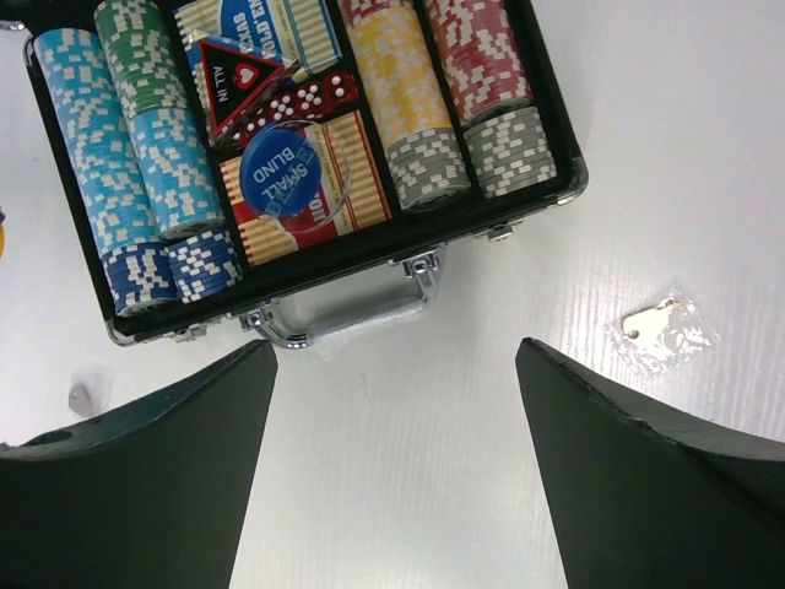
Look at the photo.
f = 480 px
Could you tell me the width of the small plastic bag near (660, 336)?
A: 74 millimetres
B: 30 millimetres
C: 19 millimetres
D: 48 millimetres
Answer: D
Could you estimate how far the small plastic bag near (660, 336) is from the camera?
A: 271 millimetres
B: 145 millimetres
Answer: A
